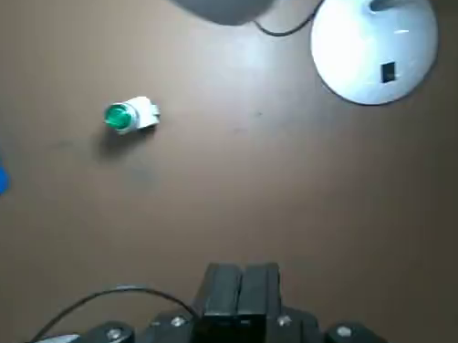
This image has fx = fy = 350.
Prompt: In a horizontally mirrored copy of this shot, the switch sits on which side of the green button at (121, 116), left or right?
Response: left

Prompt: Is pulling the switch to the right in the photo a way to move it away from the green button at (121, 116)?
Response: yes

